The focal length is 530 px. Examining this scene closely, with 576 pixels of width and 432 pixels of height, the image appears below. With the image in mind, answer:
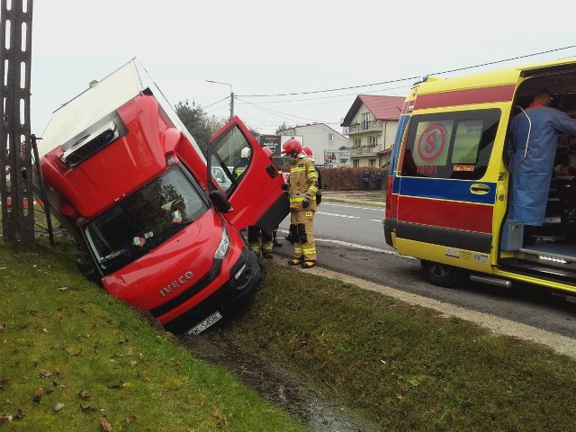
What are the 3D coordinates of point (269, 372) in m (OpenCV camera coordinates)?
(-0.20, 1.69, 5.75)

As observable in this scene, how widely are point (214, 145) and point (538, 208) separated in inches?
182

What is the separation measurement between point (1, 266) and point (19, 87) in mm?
2886

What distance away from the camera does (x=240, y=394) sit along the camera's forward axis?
484 cm

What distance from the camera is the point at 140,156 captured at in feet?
22.0

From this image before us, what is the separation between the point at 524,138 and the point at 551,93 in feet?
4.21

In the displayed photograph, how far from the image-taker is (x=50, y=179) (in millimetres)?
7043

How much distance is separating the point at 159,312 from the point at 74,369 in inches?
76.3

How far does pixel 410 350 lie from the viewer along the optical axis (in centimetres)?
508

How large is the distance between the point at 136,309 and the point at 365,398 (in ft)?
9.22

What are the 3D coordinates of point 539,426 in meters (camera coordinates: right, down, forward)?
(1.84, 1.54, 3.89)

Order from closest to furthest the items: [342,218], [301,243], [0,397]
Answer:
[0,397] < [301,243] < [342,218]

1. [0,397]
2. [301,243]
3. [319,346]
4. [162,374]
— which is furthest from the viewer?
[301,243]

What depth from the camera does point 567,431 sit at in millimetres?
3789

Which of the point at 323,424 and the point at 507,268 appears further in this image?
the point at 507,268

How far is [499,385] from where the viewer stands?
4.30 meters

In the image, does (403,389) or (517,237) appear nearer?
(403,389)

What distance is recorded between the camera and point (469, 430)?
4.10m

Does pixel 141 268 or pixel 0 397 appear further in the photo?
pixel 141 268

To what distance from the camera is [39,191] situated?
8.16 m

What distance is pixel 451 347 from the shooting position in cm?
485

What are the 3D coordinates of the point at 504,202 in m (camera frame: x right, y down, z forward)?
(2.43, -0.15, 5.97)

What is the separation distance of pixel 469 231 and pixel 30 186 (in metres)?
6.56
